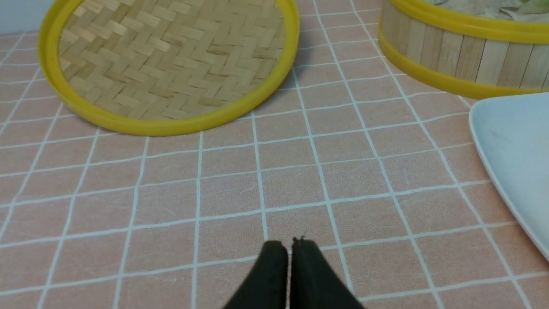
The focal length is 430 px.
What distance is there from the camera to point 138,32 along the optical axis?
474 millimetres

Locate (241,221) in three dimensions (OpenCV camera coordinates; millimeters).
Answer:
(-24, 48, 304)

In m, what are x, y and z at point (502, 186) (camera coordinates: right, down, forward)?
(0.158, 0.022, 0.298)

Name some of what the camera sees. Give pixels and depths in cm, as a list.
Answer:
- lid (167, 59): 45.8 cm
- plate (521, 140): 33.3 cm

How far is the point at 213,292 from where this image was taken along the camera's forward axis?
0.26 m

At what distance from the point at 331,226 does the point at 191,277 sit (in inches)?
3.88

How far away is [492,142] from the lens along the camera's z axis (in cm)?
32.8

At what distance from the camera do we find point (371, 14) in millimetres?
538

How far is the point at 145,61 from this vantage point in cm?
45.2

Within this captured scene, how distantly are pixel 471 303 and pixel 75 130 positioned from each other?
0.35 metres

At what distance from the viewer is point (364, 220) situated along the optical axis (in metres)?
0.30

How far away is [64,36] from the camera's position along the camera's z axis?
0.45m

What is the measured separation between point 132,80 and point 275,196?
0.21m

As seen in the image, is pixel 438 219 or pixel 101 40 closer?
pixel 438 219

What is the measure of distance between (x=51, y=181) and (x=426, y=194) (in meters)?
0.29

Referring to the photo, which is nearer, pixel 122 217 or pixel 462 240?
pixel 462 240

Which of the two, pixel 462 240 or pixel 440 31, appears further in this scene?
pixel 440 31

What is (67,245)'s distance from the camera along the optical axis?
0.987 ft
